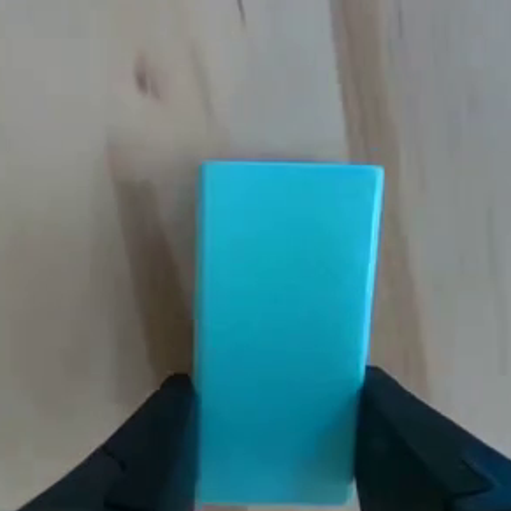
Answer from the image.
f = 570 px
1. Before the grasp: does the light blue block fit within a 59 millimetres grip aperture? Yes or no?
Yes.
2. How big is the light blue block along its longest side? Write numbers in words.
Fifty-seven millimetres.
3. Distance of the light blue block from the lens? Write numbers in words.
Eighty-nine millimetres.
